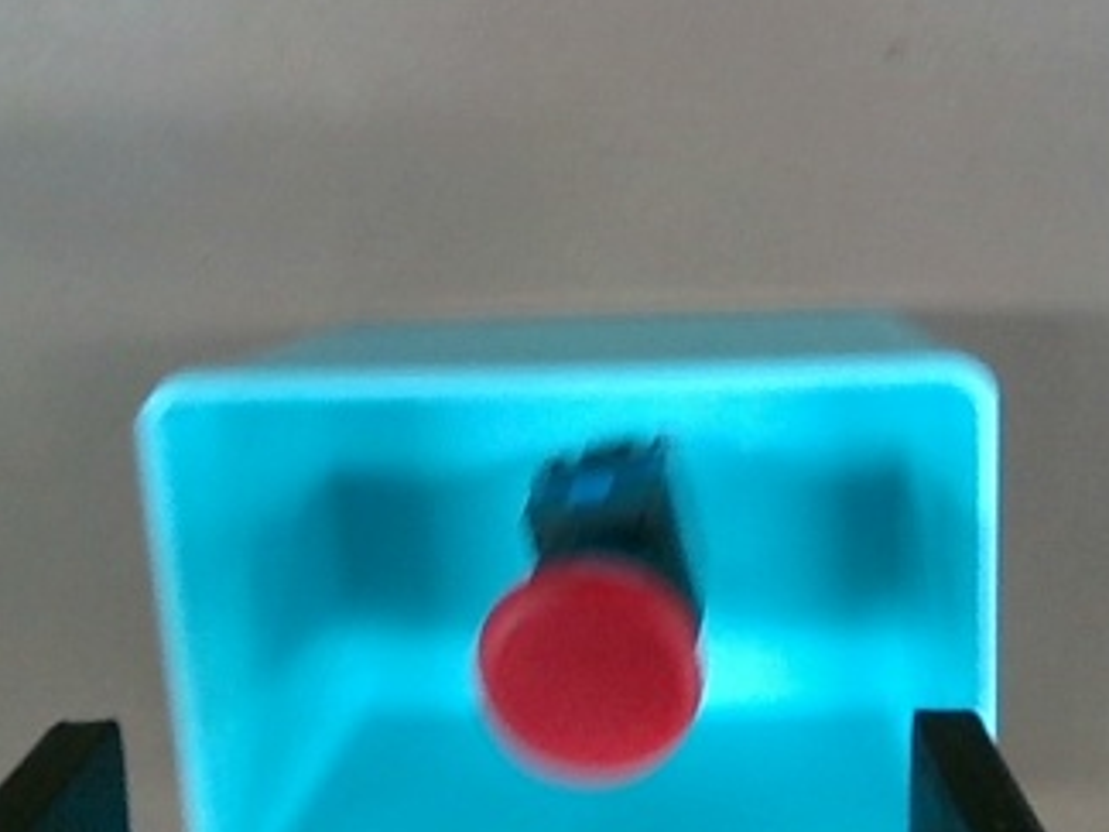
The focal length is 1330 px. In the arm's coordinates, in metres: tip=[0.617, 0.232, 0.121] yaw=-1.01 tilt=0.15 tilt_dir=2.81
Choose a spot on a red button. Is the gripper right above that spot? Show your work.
Red button: pixel (593, 665)
Spot straight below the gripper: (591, 545)
Offset right in the picture ≈ 0.002 m
Offset up in the picture ≈ -0.016 m
Picture right, in the arm's axes = (cos(yaw), sin(yaw)) = (cos(-1.01), sin(-1.01)) = (0.532, -0.847)
Picture up, in the arm's axes = (-sin(yaw), cos(yaw)) = (0.847, 0.532)
Move = offset right × picture right + offset up × picture up = 0.002 × (0.532, -0.847) + (-0.016) × (0.847, 0.532) = (-0.012, -0.010) m
New position = tip + move = (0.617, 0.232) + (-0.012, -0.010) = (0.605, 0.222) m
Distance to move = √((-0.012)² + (-0.010)²) = 0.016 m
Lined up (within 0.02 m)? 0.016 < 0.02, so yes
